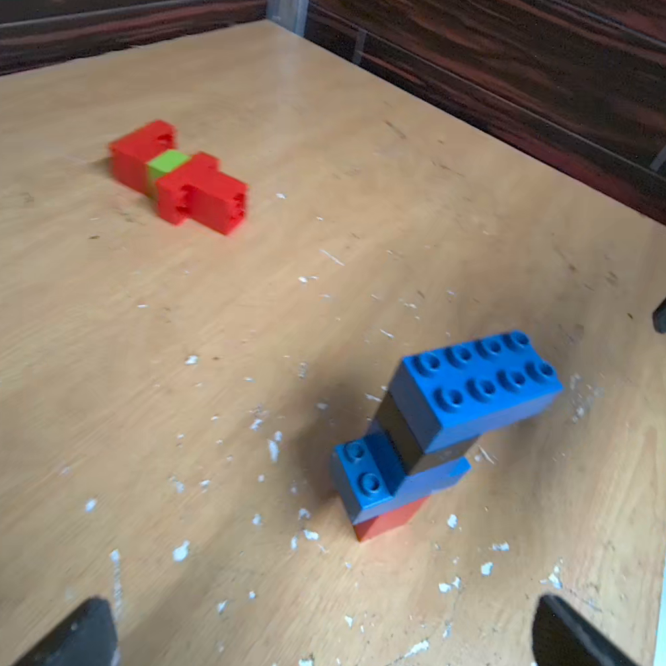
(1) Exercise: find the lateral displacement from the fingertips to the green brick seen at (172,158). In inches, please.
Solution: It comes to 4.5 in left.
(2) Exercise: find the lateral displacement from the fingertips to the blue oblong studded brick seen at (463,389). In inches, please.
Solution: It comes to 2.3 in right.
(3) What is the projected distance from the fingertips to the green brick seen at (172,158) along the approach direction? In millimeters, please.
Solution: I'd say 337 mm.
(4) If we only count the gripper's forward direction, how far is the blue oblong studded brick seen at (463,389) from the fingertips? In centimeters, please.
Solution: Estimated 9.0 cm.
